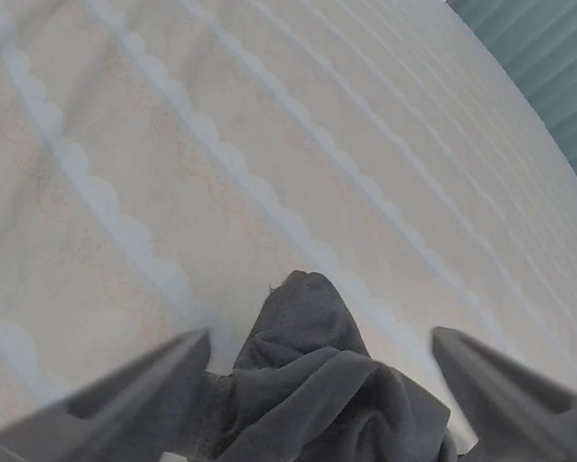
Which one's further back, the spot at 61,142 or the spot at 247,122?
The spot at 247,122

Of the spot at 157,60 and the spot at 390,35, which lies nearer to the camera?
The spot at 157,60

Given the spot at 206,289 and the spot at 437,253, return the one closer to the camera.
The spot at 206,289

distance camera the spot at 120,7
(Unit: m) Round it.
0.17 m

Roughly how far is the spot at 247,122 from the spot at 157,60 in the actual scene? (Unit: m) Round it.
0.08 m

